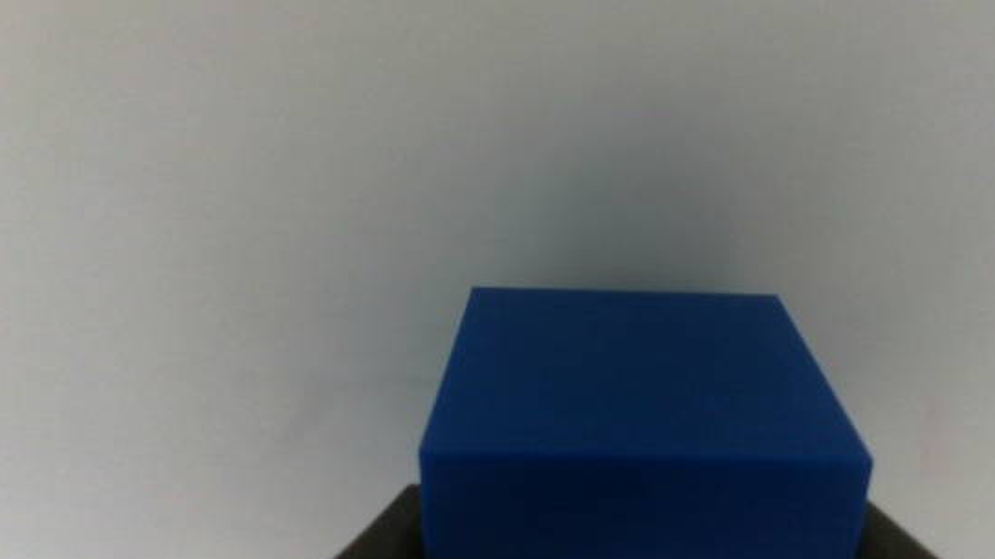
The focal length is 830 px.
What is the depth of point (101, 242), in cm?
16.6
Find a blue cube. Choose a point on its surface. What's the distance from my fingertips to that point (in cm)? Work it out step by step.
Where the fingertips would meet: pixel (629, 549), depth ≈ 11.9 cm
Blue cube: pixel (636, 440), depth ≈ 10.0 cm
Ahead = object depth - fingertip depth = 10.0 - 11.9 = -1.9 cm
Right of the fingertips ≈ 0.0 cm
Down from the fingertips ≈ -1.8 cm
Total distance = √(ahead² + right² + down²) = √((-1.9)² + 0.0² + (-1.8)²) = 2.6 cm
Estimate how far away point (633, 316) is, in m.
0.134
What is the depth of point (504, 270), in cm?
16.6
